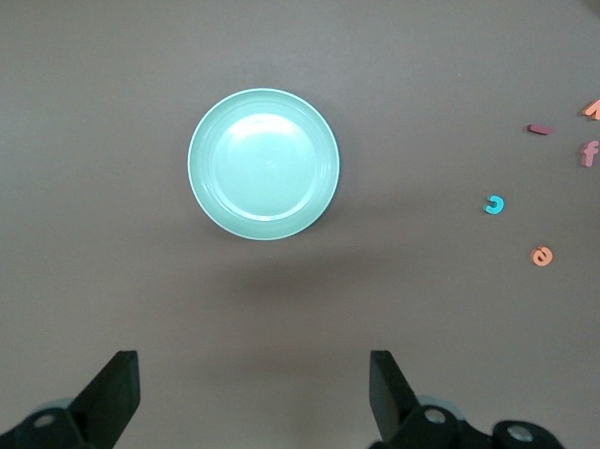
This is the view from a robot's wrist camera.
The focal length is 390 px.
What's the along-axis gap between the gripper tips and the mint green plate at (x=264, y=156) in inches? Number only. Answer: 14.5
